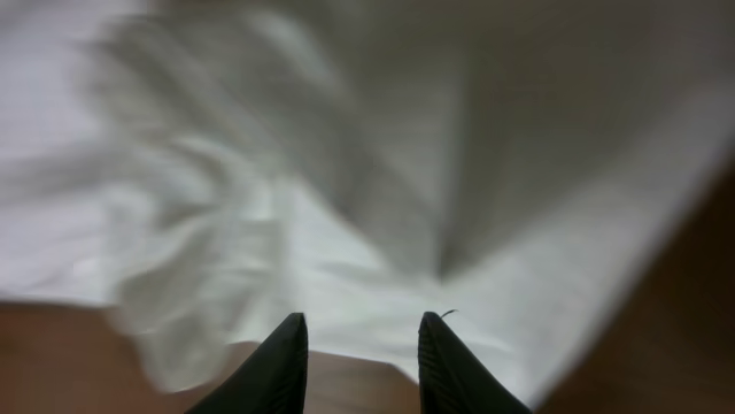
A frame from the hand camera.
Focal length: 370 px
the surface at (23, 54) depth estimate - 13.0 cm
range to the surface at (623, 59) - 12.5 cm
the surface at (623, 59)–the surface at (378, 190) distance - 9.7 cm
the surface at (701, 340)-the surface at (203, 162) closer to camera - the surface at (203, 162)
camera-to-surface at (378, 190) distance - 15.3 cm
